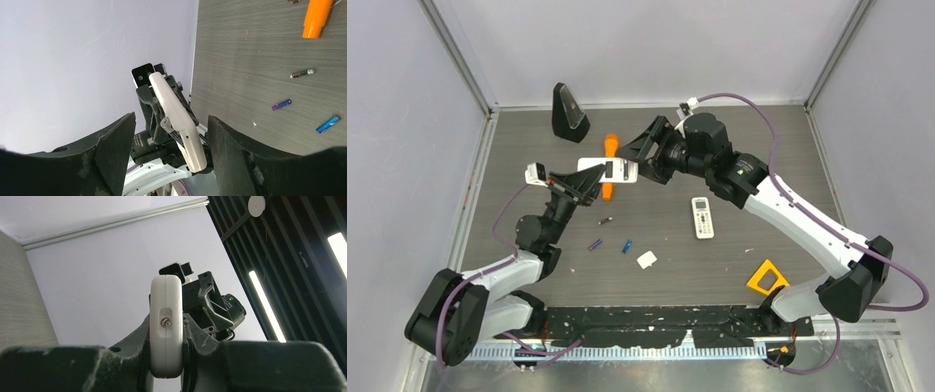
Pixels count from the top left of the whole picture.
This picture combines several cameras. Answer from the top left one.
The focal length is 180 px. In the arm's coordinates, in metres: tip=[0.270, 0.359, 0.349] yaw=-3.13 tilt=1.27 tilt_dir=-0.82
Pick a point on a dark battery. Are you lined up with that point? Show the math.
Dark battery: at (167, 123)
Where the gripper would land if it went straight down: (170, 118)
Offset right in the picture ≈ 0.003 m
Offset up in the picture ≈ -0.003 m
Picture right, in the arm's axes = (cos(yaw), sin(yaw)) = (cos(-3.13), sin(-3.13)) = (-1.000, -0.012)
Picture up, in the arm's axes = (-sin(yaw), cos(yaw)) = (0.012, -1.000)
Move = offset right · picture right + offset up · picture up = 0.003 · (-1.000, -0.012) + (-0.003) · (0.012, -1.000) = (-0.003, 0.003) m
Goal = tip + move = (0.270, 0.359) + (-0.003, 0.003) = (0.267, 0.362) m
Length of the move = √((-0.003)² + 0.003²) = 0.004 m
Lined up (within 0.02 m)? 0.004 < 0.02, so yes
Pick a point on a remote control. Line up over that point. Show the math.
Remote control: at (180, 118)
Where the gripper would land if it went straight down: (170, 118)
Offset right in the picture ≈ 0.014 m
Offset up in the picture ≈ 0.002 m
Picture right, in the arm's axes = (cos(yaw), sin(yaw)) = (cos(-3.13), sin(-3.13)) = (-1.000, -0.012)
Picture up, in the arm's axes = (-sin(yaw), cos(yaw)) = (0.012, -1.000)
Move = offset right · picture right + offset up · picture up = 0.014 · (-1.000, -0.012) + 0.002 · (0.012, -1.000) = (-0.014, -0.002) m
Goal = tip + move = (0.270, 0.359) + (-0.014, -0.002) = (0.256, 0.357) m
Length of the move = √((-0.014)² + (-0.002)²) = 0.014 m
Lined up before the move (within 0.02 m)? 0.014 < 0.02, so yes
